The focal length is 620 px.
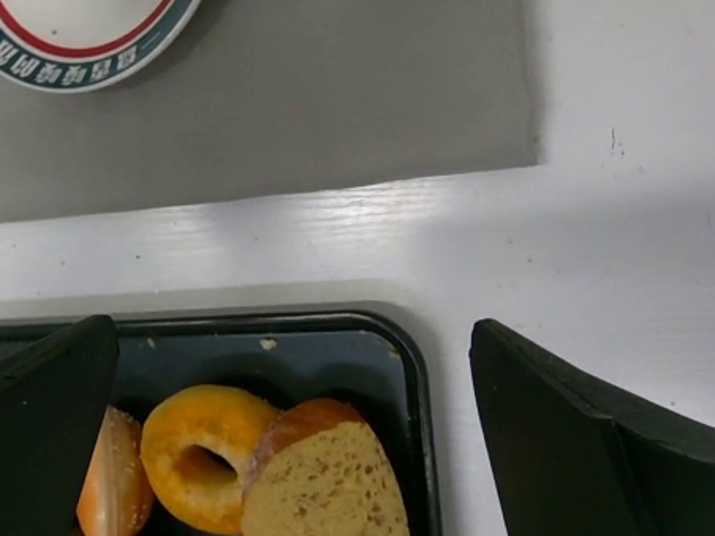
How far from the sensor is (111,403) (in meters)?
0.392

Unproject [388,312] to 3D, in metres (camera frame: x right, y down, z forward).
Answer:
(0.016, 0.024, 0.336)

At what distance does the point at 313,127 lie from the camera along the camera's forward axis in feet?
1.052

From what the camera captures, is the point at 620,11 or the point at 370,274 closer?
the point at 620,11

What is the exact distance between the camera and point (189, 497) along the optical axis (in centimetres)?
34.6

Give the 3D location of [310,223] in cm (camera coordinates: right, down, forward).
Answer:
(-2.6, -2.4, 34.0)

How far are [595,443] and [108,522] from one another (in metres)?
0.339

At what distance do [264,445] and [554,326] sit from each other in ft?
0.513

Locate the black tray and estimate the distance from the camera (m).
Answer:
(404, 351), 0.334 m

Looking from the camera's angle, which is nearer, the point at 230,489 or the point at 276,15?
the point at 276,15

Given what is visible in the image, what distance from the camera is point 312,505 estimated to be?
1.023ft

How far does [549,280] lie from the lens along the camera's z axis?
1.026ft

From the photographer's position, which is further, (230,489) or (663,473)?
(230,489)

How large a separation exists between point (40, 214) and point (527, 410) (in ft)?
1.166

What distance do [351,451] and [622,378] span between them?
0.450 feet

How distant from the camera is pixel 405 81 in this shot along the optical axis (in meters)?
0.305

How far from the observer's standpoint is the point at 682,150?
28.9 centimetres

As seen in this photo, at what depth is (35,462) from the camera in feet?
0.347
